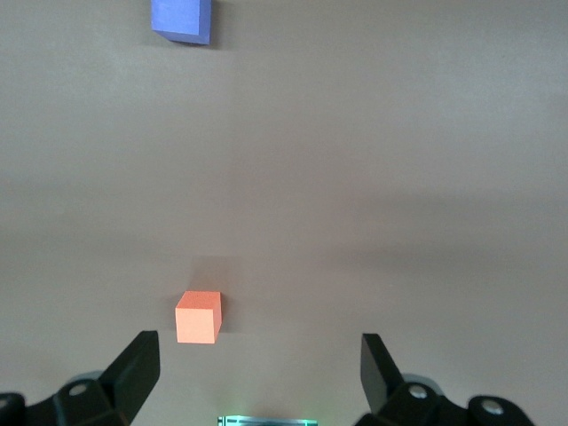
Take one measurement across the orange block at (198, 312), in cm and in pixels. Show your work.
Real size: about 8.3 cm
Edges: (198, 291), (198, 343)
Size in pixels = 343 - 291 = 52 px
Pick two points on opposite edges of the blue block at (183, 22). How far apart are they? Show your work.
Real size: about 7.6 cm
Edges: (152, 22), (210, 22)
Size in pixels = 210 - 152 = 58 px
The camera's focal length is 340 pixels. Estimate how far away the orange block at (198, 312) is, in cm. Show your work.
Depth = focal length * real size / size in pixels = 340 * 8.3 / 52 = 54.3 cm
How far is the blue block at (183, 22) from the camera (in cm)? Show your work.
Depth = focal length * real size / size in pixels = 340 * 7.6 / 58 = 44.6 cm
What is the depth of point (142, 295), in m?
0.594
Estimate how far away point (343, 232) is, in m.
0.559
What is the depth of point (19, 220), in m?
0.557
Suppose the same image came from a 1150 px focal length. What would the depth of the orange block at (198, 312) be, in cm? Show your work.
Depth = focal length * real size / size in pixels = 1150 * 8.3 / 52 = 183.6 cm
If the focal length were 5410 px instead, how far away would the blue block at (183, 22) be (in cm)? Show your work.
Depth = focal length * real size / size in pixels = 5410 * 7.6 / 58 = 708.9 cm
